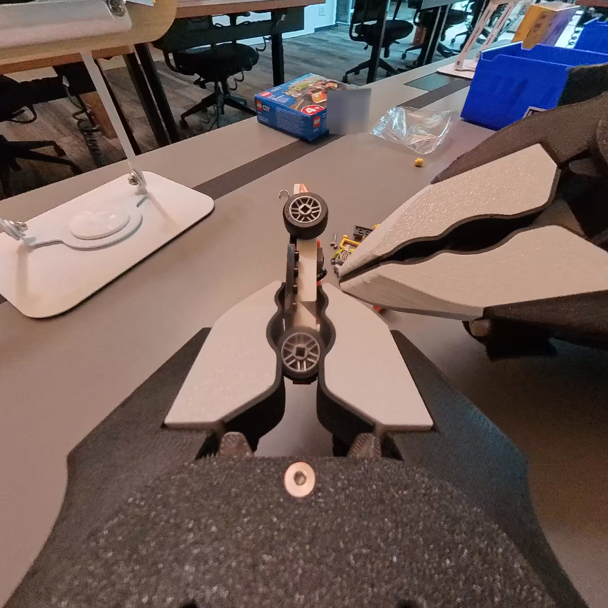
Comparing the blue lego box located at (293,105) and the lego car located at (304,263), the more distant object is the blue lego box.
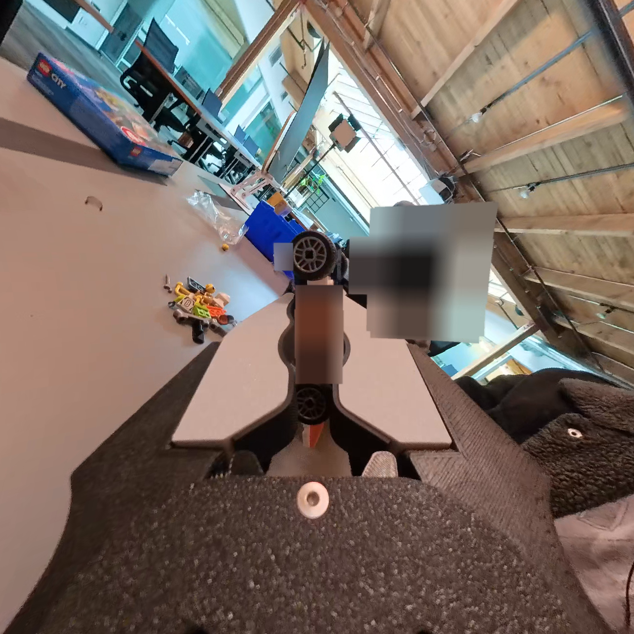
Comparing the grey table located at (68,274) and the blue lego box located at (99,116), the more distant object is the blue lego box.
